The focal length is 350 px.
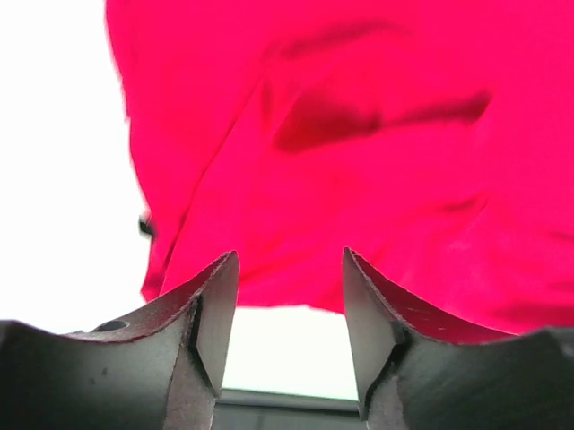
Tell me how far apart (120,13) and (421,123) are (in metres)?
0.194

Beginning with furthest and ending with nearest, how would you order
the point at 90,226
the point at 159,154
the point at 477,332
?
the point at 90,226 > the point at 159,154 > the point at 477,332

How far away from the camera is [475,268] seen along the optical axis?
0.276 m

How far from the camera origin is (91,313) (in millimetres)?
305

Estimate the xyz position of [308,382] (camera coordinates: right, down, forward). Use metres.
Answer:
(0.016, 0.162, 0.341)

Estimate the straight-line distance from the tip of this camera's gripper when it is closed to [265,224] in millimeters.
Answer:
114

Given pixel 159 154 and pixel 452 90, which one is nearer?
pixel 452 90

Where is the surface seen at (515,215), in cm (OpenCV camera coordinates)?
(16.5, -0.1, 25.7)

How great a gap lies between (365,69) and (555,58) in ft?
0.377

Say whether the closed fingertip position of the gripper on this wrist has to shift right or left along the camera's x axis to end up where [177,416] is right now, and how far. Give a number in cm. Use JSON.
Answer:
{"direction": "left", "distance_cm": 2.3}

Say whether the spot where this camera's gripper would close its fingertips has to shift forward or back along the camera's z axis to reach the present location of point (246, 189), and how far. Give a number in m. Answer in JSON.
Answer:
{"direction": "forward", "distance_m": 0.100}

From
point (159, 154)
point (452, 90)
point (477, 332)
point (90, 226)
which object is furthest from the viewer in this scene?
point (90, 226)

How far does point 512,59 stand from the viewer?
0.693ft

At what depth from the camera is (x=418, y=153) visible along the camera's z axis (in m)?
0.235

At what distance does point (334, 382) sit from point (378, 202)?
7.73 inches

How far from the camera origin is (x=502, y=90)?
219 millimetres

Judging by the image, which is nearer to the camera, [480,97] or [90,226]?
[480,97]

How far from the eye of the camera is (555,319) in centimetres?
28.7

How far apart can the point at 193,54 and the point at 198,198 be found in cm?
9.4

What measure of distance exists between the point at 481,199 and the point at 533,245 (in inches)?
2.44

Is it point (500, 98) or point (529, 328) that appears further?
point (529, 328)

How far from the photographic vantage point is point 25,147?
241 millimetres

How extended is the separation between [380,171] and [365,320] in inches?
6.28

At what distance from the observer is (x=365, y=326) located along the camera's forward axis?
0.099 meters

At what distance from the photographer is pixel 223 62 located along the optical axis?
21.3 cm

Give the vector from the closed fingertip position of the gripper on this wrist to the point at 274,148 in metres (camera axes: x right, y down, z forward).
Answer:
(-0.010, -0.064, 0.088)

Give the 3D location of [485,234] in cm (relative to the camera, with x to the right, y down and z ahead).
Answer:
(14.6, 1.3, 26.3)
